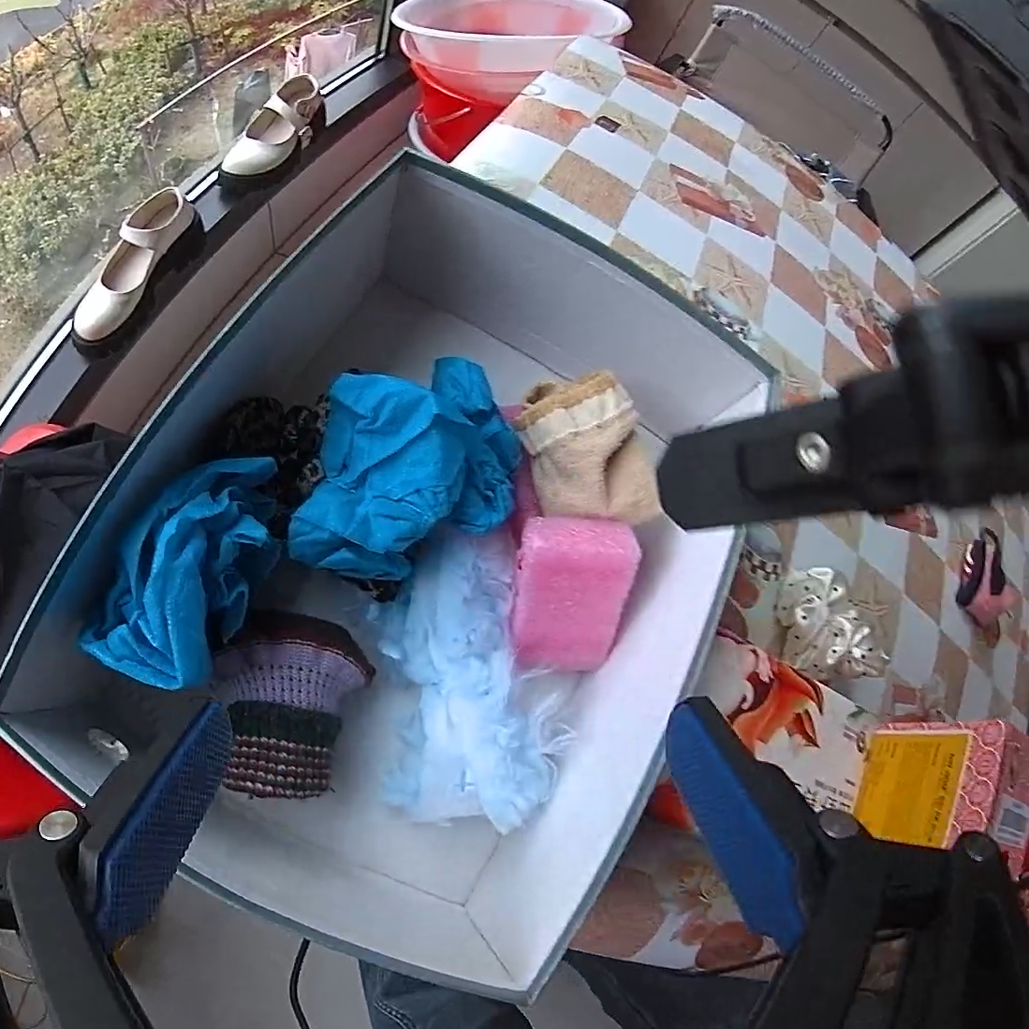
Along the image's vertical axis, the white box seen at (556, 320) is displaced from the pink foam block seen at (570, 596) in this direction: up.
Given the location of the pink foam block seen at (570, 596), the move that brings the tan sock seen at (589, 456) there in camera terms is 8 millimetres left, 58 millimetres down and 1 millimetre forward.
